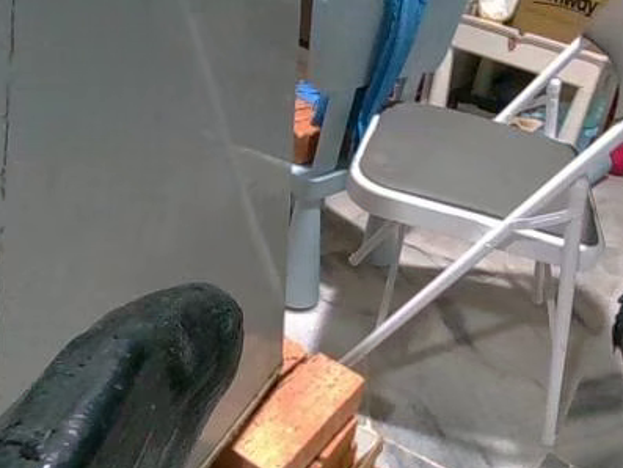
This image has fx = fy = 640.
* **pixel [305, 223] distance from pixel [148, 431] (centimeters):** 112.7
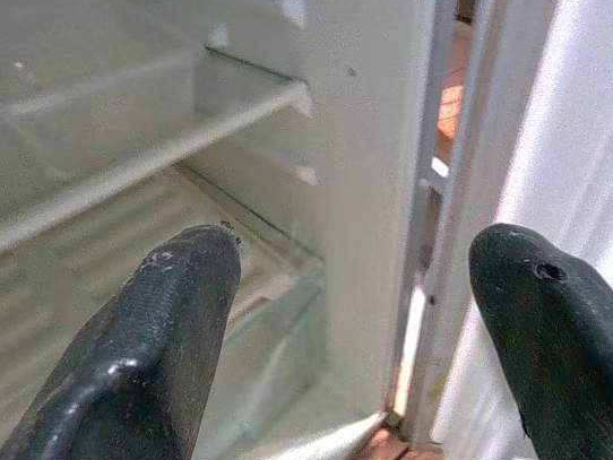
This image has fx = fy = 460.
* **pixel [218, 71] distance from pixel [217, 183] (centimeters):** 13.8
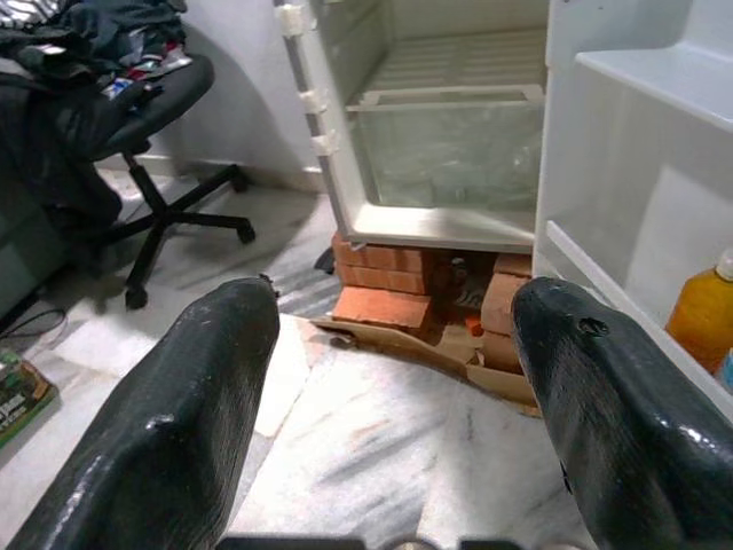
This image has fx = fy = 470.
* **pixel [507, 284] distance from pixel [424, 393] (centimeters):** 27.5
